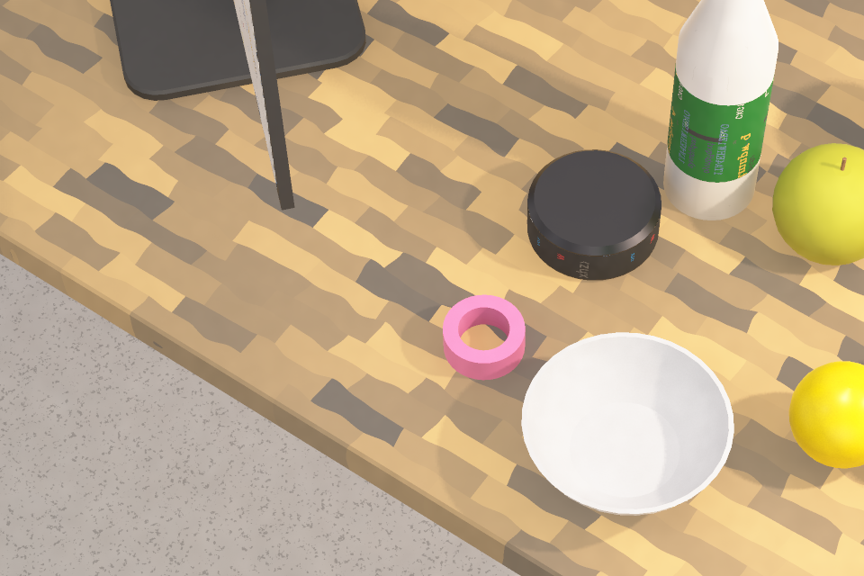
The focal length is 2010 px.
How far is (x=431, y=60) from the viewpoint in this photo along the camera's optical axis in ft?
4.55

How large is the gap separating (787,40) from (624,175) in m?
0.19

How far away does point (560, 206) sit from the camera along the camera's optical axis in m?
1.27

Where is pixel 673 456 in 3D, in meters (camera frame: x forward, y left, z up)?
(1.197, -0.144, -0.101)

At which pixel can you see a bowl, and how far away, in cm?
(627,423), 121.1 cm

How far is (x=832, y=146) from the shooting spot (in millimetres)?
1251

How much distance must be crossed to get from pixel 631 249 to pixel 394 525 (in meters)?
1.03

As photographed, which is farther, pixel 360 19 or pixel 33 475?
pixel 33 475

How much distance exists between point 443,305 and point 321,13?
25.7 centimetres

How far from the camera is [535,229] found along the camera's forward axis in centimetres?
126.8

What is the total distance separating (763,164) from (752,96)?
0.13m

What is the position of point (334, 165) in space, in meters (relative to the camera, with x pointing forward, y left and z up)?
(1.337, 0.065, 0.082)

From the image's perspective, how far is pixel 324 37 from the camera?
139.0cm

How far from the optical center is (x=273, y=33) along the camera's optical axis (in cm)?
139.3

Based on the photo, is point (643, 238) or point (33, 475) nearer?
point (643, 238)

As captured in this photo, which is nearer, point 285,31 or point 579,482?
point 579,482

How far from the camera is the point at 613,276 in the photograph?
4.170ft

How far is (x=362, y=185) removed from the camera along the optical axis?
4.353 ft
